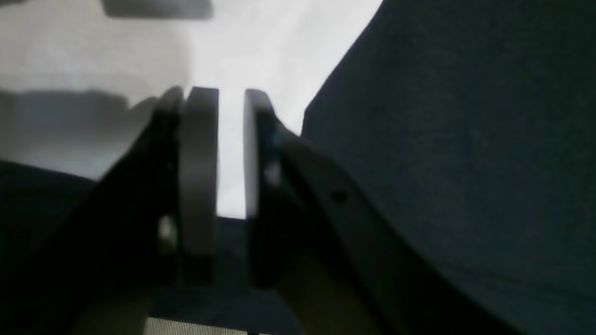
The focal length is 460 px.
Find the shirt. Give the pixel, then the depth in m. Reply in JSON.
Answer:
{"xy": [46, 50], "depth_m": 0.145}

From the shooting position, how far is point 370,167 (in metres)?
0.21

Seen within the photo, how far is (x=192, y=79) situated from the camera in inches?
6.55

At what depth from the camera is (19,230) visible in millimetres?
167

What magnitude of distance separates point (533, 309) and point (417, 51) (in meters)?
0.17

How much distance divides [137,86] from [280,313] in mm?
125

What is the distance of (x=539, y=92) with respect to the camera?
0.23 metres

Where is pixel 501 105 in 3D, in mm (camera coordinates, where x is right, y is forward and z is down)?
(91, 228, -28)

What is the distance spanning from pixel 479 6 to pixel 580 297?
0.618 ft

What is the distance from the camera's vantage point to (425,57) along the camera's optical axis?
20.6 cm

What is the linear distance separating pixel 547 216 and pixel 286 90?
0.16m

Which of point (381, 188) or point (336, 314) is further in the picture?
point (381, 188)

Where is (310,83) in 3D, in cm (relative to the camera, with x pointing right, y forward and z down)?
(0.4, 19.0, -3.4)

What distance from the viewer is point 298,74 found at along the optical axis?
186 mm

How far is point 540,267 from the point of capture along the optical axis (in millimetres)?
274

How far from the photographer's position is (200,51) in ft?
0.54

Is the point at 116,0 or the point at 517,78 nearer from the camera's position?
the point at 116,0

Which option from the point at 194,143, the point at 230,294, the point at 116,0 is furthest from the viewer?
the point at 230,294
